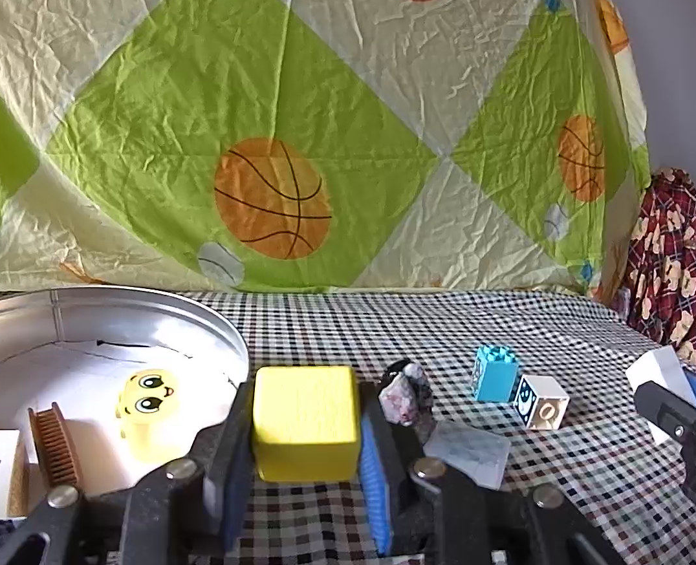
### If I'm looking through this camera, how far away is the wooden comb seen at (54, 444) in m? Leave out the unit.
0.168

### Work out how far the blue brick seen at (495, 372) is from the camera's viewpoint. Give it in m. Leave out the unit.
0.316

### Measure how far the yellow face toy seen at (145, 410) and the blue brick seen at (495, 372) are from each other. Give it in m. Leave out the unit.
0.269

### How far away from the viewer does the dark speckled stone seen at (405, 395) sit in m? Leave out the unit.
0.217

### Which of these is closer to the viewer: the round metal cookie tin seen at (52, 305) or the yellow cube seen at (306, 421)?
yellow cube

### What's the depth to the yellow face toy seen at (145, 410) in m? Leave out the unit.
0.196

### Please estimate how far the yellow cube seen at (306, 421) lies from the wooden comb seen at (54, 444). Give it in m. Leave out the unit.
0.182

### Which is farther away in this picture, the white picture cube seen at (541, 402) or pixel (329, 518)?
white picture cube seen at (541, 402)

